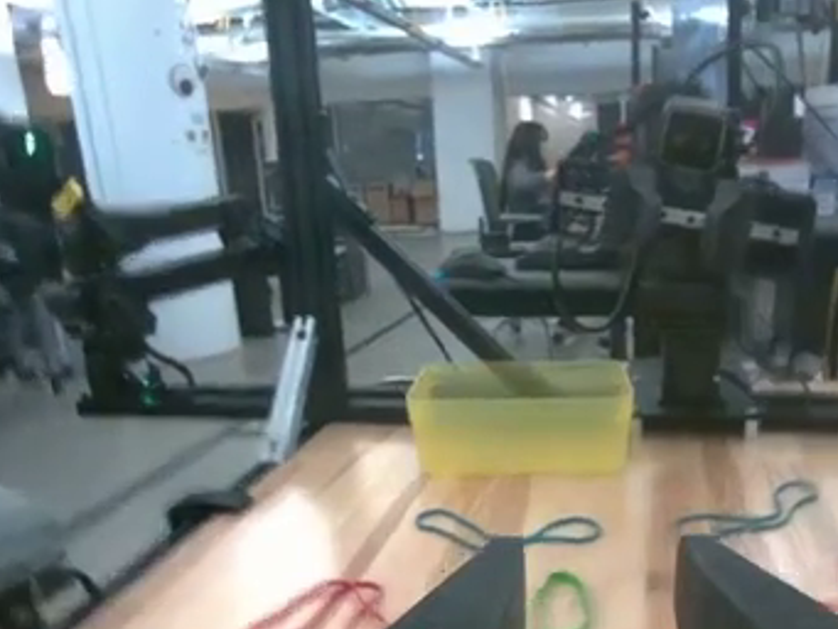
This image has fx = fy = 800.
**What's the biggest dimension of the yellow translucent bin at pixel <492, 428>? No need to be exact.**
176 mm

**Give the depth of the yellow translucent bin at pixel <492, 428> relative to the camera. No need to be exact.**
650 mm

